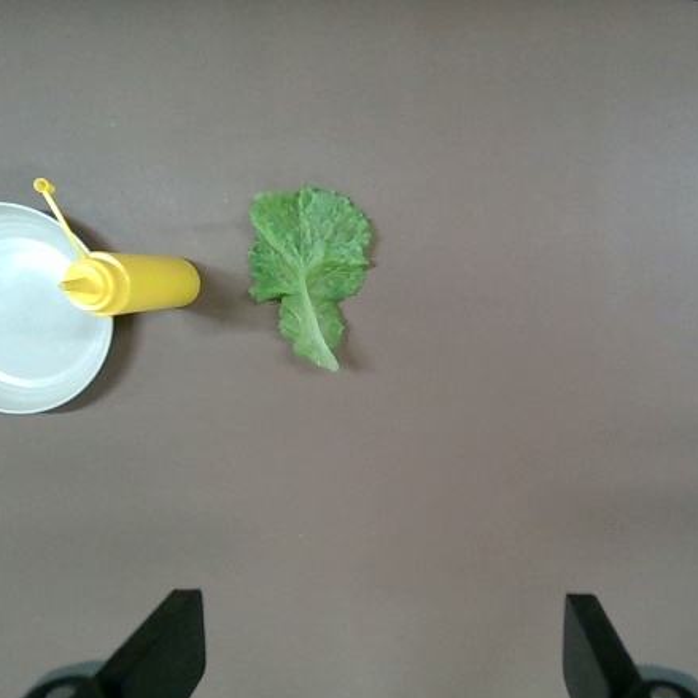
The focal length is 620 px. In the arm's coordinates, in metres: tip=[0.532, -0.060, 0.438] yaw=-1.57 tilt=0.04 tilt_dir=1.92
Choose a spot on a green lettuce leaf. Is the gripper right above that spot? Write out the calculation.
Green lettuce leaf: pixel (307, 263)
Spot straight below the gripper: (432, 387)
Gap right in the picture ≈ -0.112 m
Gap up in the picture ≈ 0.119 m
Picture right, in the arm's axes = (cos(yaw), sin(yaw)) = (cos(-1.57), sin(-1.57)) = (0.001, -1.000)
Picture up, in the arm's axes = (-sin(yaw), cos(yaw)) = (1.000, 0.001)
Move = gap right × picture right + gap up × picture up = -0.112 × (0.001, -1.000) + 0.119 × (1.000, 0.001) = (0.119, 0.112) m
Goal = tip + move = (0.532, -0.060) + (0.119, 0.112) = (0.651, 0.052) m
Length of the move = √(0.119² + 0.112²) = 0.163 m
Lined up (within 0.02 m)? 0.163 ≥ 0.02, so no
